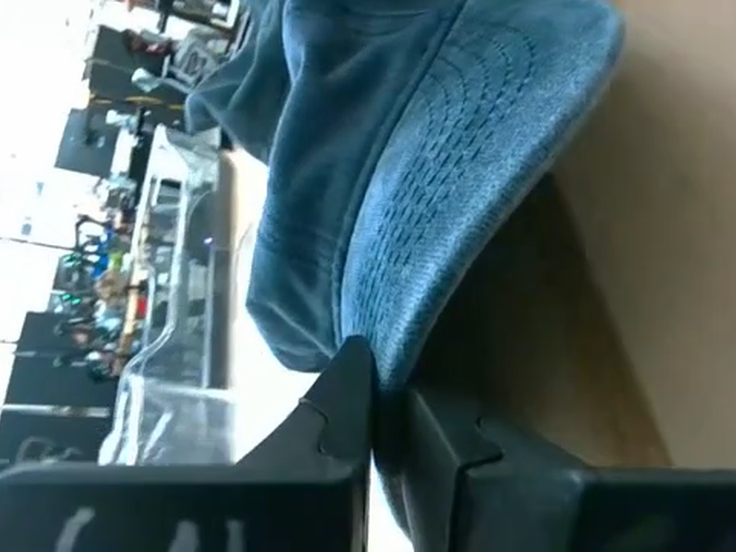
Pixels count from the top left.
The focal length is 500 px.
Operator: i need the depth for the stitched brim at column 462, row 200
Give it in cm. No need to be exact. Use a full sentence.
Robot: The z-distance from the camera to the stitched brim at column 462, row 200 is 9 centimetres.
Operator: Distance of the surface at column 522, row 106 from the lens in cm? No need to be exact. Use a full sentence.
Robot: From the look of it, the surface at column 522, row 106 is 9 centimetres from the camera.
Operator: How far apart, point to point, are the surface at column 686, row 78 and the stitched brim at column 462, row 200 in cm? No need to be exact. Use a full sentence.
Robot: A string stretched from the surface at column 686, row 78 to the stitched brim at column 462, row 200 would measure 7 centimetres.
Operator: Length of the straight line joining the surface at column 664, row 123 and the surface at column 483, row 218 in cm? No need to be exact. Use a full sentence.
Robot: Measured point to point, the surface at column 664, row 123 and the surface at column 483, row 218 are 7 centimetres apart.
